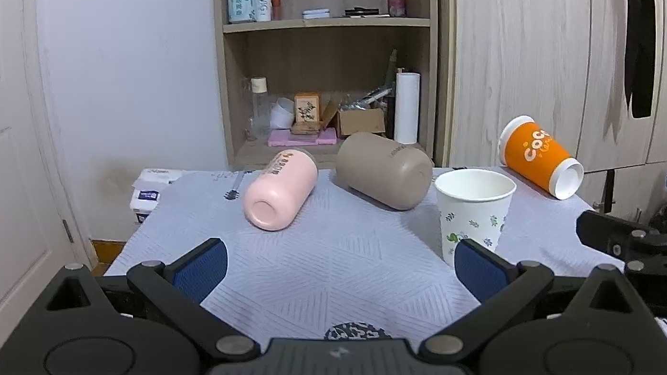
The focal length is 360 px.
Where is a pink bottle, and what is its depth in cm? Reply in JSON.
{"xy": [273, 201], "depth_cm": 35.6}
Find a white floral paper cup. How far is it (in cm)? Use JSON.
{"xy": [476, 205], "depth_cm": 27.4}
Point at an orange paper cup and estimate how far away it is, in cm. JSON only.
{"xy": [527, 149], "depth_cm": 46.4}
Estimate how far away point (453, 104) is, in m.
0.73
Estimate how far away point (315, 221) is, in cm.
40.0
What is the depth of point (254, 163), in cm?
81.5
